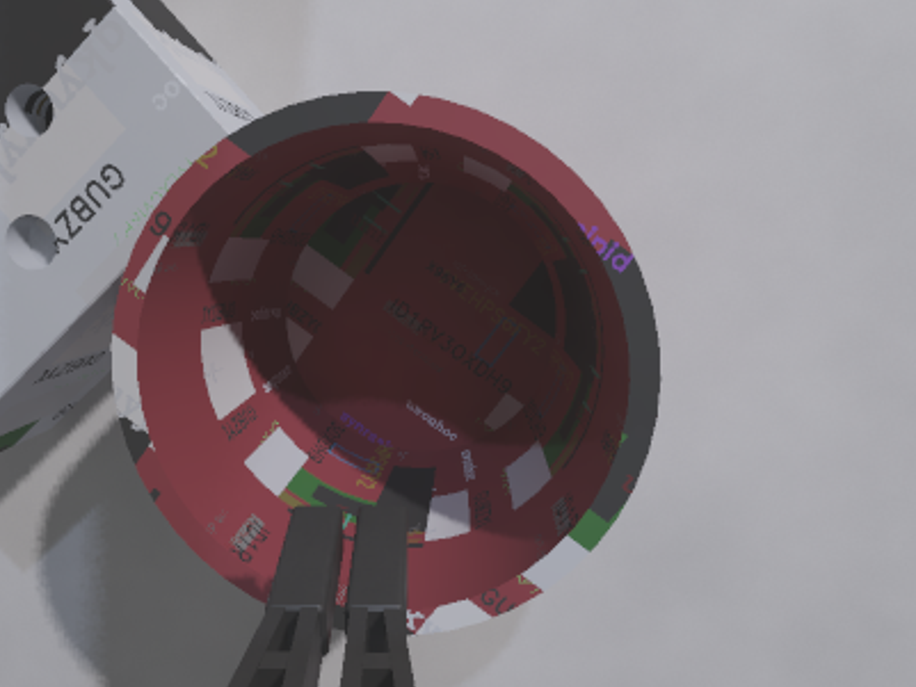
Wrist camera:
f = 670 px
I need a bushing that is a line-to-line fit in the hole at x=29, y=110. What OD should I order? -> 0.01m.
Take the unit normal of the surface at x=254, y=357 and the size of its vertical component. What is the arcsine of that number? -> 6 deg.
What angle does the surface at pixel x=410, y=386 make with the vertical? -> 90 deg.
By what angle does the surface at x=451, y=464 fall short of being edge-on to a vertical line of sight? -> 7 deg.
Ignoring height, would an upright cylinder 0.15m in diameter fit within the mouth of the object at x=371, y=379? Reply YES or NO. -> NO.
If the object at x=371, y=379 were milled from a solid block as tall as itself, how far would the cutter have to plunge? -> 0.07m.
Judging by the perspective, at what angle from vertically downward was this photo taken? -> 10 deg.
